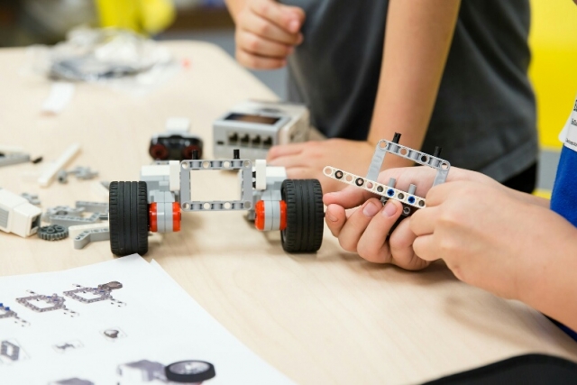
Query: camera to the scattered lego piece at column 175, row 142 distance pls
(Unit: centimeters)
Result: 98.5 cm
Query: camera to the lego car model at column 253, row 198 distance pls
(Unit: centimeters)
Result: 83.4 cm
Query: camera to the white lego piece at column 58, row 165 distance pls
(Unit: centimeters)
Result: 96.8 cm
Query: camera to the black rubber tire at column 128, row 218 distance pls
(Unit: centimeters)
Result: 78.4 cm
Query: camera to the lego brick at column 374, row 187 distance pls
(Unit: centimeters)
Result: 77.4 cm
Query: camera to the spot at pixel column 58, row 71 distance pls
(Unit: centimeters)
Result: 127.6 cm
